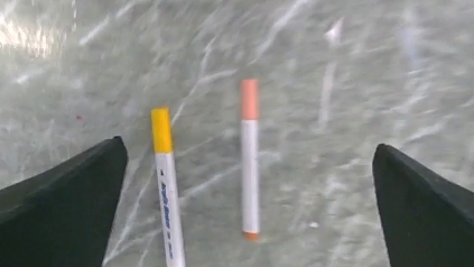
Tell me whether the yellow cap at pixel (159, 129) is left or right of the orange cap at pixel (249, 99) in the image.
left
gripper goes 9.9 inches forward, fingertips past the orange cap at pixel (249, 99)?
yes
